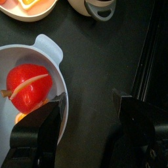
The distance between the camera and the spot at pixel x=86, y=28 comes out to 25.8 centimeters.
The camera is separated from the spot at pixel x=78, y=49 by 25.1 centimeters.
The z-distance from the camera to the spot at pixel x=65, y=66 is 24.1 centimeters.
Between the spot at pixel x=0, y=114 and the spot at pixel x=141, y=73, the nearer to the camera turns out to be the spot at pixel x=0, y=114.
